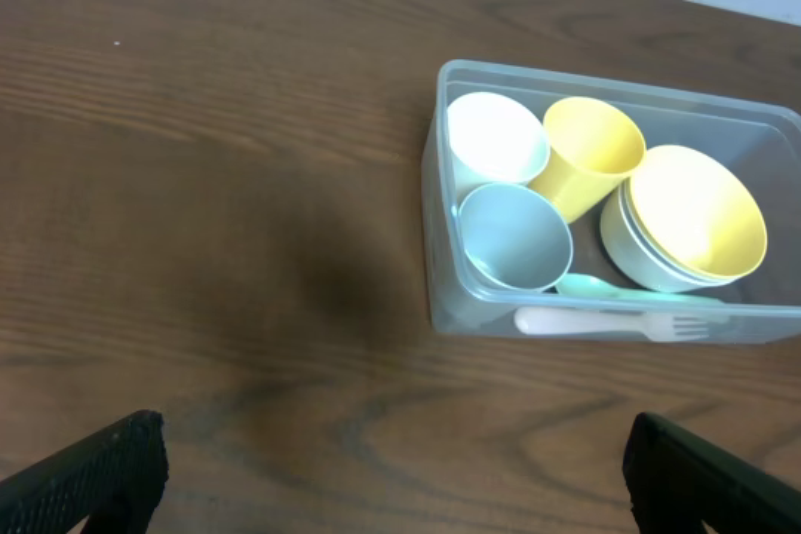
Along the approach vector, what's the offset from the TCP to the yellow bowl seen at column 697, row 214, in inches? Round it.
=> 12 in
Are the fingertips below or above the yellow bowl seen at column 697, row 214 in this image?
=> Below
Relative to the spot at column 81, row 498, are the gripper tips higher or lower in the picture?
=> Higher
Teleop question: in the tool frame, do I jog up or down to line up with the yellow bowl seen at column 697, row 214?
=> Down
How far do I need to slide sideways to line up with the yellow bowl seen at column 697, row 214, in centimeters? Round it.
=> Right 26 cm
